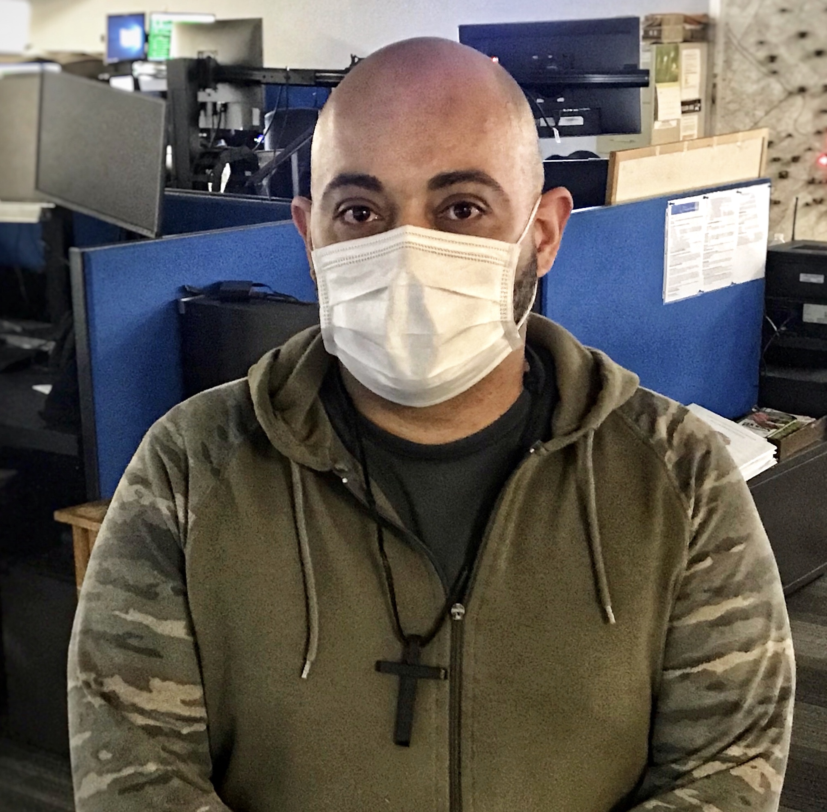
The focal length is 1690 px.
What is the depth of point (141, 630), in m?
1.037
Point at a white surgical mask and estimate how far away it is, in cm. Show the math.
Pixel: (419, 310)
Endpoints: (321, 312), (533, 302)
Span in pixels = √((533 − 321)² + (312 − 302)²) = 212 px
True span ≈ 13.6 cm
Depth = focal length × true span ÷ span in pixels = 1690 × 13.6 ÷ 212 = 108.4 cm
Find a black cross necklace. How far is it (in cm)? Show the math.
Pixel: (407, 641)
Endpoints: (342, 387), (409, 745)
Span in pixels = √((409 − 342)² + (745 − 387)²) = 364 px
True span ≈ 22.6 cm
Depth = focal length × true span ÷ span in pixels = 1690 × 22.6 ÷ 364 = 104.9 cm
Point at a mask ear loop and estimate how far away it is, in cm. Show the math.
Pixel: (536, 280)
Endpoints: (521, 328), (541, 195)
Span in pixels = √((541 − 521)² + (328 − 195)²) = 134 px
True span ≈ 8.9 cm
Depth = focal length × true span ÷ span in pixels = 1690 × 8.9 ÷ 134 = 112.2 cm
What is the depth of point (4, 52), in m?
1.027
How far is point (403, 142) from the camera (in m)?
1.063
